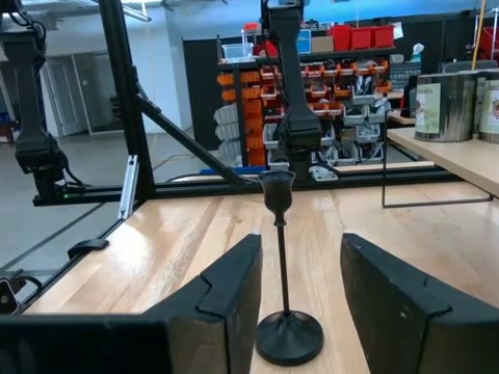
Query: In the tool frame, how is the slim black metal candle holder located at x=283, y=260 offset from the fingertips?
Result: right: 0.3 centimetres, down: 11.0 centimetres, forward: 16.4 centimetres
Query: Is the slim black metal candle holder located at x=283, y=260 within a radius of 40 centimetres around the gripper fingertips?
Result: yes
